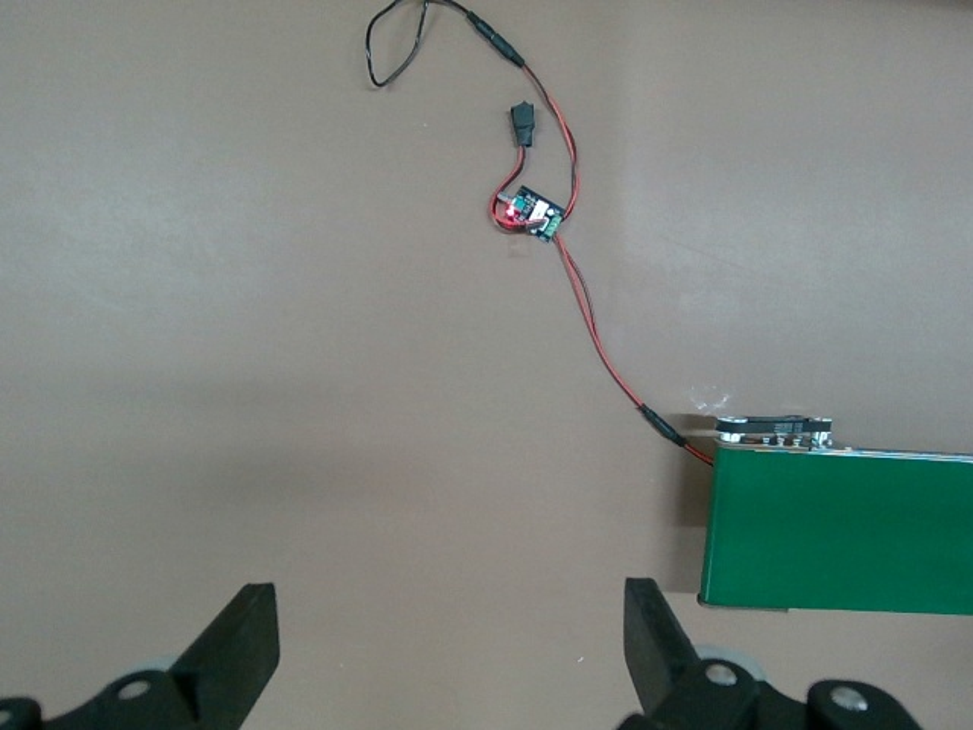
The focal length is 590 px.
required gripper move to reach the small circuit board at (531, 213): Right by 4.7cm; up by 17.7cm; forward by 41.1cm
